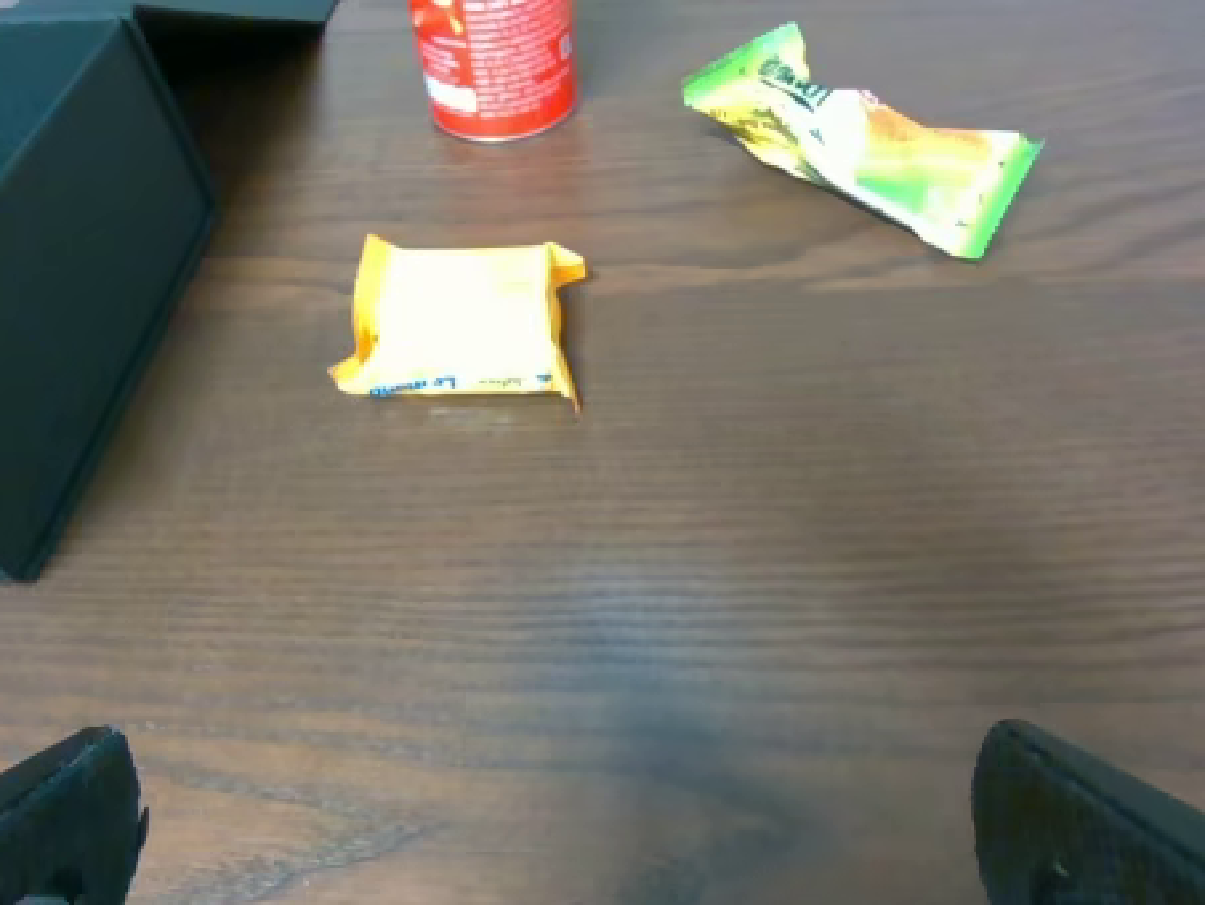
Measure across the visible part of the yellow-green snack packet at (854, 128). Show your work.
Physical size ~ 11.9 cm
Edge pixels: (718, 61), (1006, 204)
Apparent size = sqrt((1006 - 718)**2 + (204 - 61)**2) = 322 px
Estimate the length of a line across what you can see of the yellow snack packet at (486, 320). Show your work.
Physical size ~ 6.7 cm
Edge pixels: (355, 313), (559, 324)
Apparent size = sqrt((559 - 355)**2 + (324 - 313)**2) = 204 px
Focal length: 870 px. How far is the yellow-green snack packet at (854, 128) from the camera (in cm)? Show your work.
Depth = focal length * physical size / apparent size = 870 * 11.9 / 322 = 32.2 cm
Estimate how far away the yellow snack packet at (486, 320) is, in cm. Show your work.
Depth = focal length * physical size / apparent size = 870 * 6.7 / 204 = 28.6 cm
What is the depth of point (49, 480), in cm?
26.1
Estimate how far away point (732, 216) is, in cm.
32.7
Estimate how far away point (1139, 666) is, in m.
0.21
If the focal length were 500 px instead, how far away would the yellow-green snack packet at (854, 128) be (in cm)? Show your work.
Depth = focal length * physical size / apparent size = 500 * 11.9 / 322 = 18.5 cm
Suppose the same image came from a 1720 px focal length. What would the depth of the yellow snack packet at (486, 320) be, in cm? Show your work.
Depth = focal length * physical size / apparent size = 1720 * 6.7 / 204 = 56.5 cm
